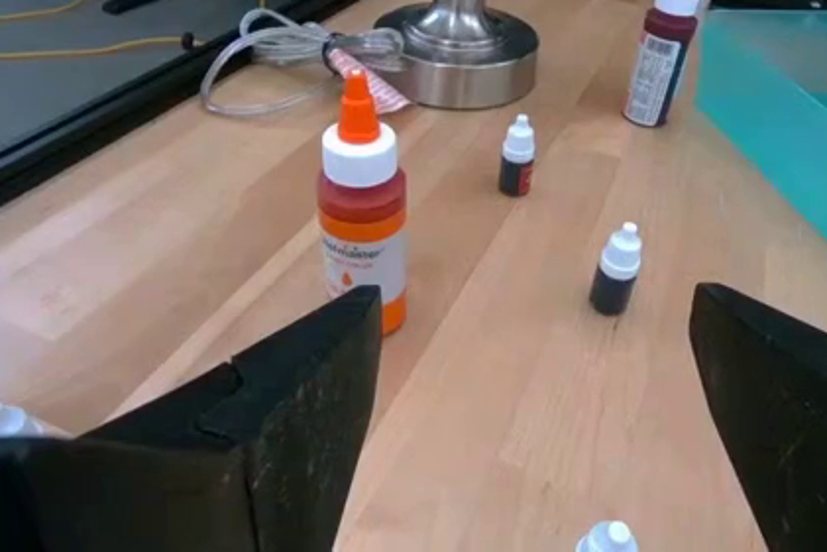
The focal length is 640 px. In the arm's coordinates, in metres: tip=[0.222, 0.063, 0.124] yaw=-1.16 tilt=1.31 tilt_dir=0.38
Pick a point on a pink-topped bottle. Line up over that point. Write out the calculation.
Pink-topped bottle: pixel (672, 14)
Where the gripper would land: below the image
Offset right in the image ~ 0.115 m
Offset up in the image ~ 0.325 m
Image right, in the arm's axes = (cos(yaw), sin(yaw)) = (cos(-1.16), sin(-1.16)) = (0.399, -0.917)
Image up, in the arm's axes = (-sin(yaw), cos(yaw)) = (0.917, 0.399)
Move = offset right * image right + offset up * image up = 0.115 * (0.399, -0.917) + 0.325 * (0.917, 0.399) = (0.344, 0.024) m
Target = tip + move = (0.222, 0.063) + (0.344, 0.024) = (0.566, 0.087) m
Distance to move = sqrt(0.344**2 + 0.024**2) = 0.345 m
Lined up already (within 0.02 m)? 0.345 >= 0.02, so no
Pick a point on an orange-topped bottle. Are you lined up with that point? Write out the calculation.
Orange-topped bottle: pixel (364, 177)
Where the gripper would land: below the image
Offset right in the image ~ -0.049 m
Offset up in the image ~ 0.118 m
Image right, in the arm's axes = (cos(yaw), sin(yaw)) = (cos(-1.16), sin(-1.16)) = (0.399, -0.917)
Image up, in the arm's axes = (-sin(yaw), cos(yaw)) = (0.917, 0.399)
Move = offset right * image right + offset up * image up = -0.049 * (0.399, -0.917) + 0.118 * (0.917, 0.399) = (0.089, 0.092) m
Target = tip + move = (0.222, 0.063) + (0.089, 0.092) = (0.311, 0.155) m
Distance to move = sqrt(0.089**2 + 0.092**2) = 0.128 m
Lined up (within 0.02 m)? 0.128 >= 0.02, so no
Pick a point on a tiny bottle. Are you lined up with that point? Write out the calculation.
Tiny bottle: pixel (521, 136)
Where the gripper would land: below the image
Offset right in the image ~ 0.020 m
Offset up in the image ~ 0.238 m
Image right, in the arm's axes = (cos(yaw), sin(yaw)) = (cos(-1.16), sin(-1.16)) = (0.399, -0.917)
Image up, in the arm's axes = (-sin(yaw), cos(yaw)) = (0.917, 0.399)
Move = offset right * image right + offset up * image up = 0.020 * (0.399, -0.917) + 0.238 * (0.917, 0.399) = (0.226, 0.077) m
Target = tip + move = (0.222, 0.063) + (0.226, 0.077) = (0.448, 0.140) m
Distance to move = sqrt(0.226**2 + 0.077**2) = 0.239 m
Lined up (within 0.02 m)? 0.239 >= 0.02, so no
